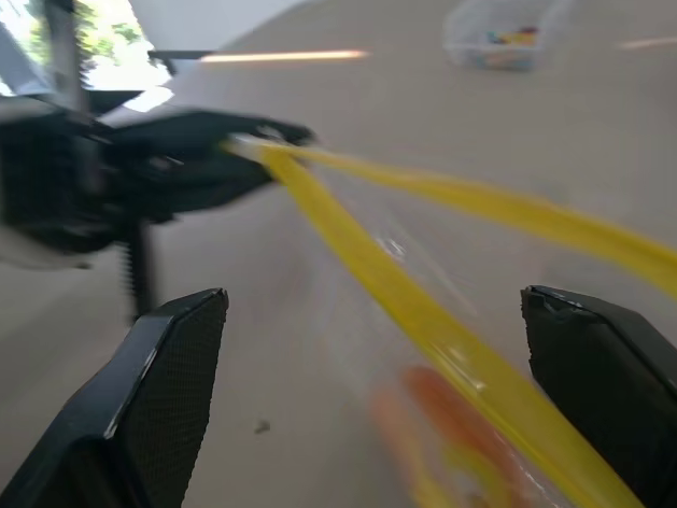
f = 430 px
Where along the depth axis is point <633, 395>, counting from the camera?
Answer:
65 millimetres
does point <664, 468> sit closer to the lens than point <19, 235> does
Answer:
yep
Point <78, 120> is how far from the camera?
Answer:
153 millimetres
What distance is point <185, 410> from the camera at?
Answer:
74 millimetres
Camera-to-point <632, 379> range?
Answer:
65 millimetres
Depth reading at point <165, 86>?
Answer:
665 millimetres
